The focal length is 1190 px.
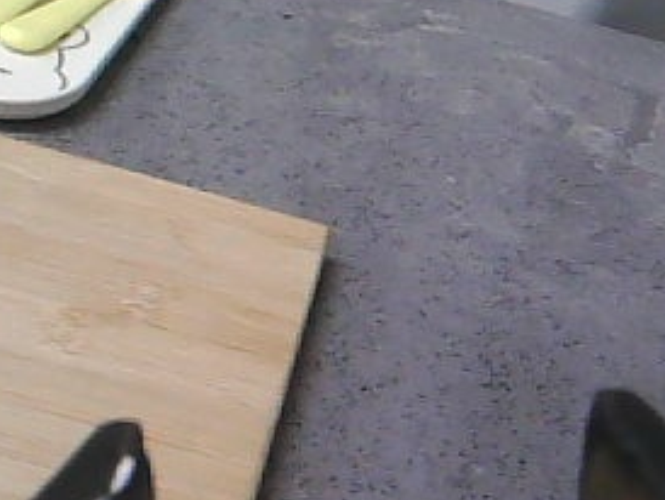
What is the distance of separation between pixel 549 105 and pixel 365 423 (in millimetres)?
290

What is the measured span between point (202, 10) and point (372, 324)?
259 millimetres

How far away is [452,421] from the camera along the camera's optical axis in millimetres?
399

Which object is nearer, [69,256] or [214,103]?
[69,256]

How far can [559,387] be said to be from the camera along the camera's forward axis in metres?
0.428

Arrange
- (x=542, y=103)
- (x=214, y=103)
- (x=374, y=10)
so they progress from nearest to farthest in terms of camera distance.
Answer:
(x=214, y=103)
(x=542, y=103)
(x=374, y=10)

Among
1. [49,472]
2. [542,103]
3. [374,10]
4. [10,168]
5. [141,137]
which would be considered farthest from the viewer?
[374,10]

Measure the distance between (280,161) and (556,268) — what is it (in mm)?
126

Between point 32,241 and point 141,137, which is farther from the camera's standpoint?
point 141,137

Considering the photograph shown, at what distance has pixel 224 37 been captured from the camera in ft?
1.989

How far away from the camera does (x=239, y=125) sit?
21.01 inches

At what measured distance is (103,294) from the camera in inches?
15.22

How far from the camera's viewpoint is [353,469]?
1.215ft

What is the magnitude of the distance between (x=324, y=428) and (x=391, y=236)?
0.123 m

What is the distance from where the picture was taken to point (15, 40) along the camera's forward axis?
0.538m

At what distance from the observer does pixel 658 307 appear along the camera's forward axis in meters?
0.487

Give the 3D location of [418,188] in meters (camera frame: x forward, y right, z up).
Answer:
(0.522, 0.038, 0.027)

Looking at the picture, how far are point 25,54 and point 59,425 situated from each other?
0.825ft

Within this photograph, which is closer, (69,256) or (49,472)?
(49,472)

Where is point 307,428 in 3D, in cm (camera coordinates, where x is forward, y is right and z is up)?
(38.1, -0.8, -5.6)

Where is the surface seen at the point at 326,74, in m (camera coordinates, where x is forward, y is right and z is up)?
(0.599, -0.003, 0.089)

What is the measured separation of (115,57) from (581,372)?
0.869 feet

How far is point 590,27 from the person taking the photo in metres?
0.736
